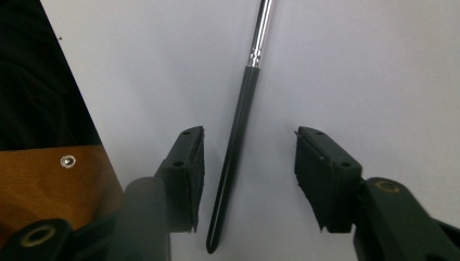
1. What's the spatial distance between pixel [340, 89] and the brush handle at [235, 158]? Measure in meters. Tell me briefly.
~0.063 meters
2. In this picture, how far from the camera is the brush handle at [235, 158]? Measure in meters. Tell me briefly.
0.125 meters or so.
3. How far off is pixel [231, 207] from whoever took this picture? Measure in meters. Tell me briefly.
That's 0.133 meters.
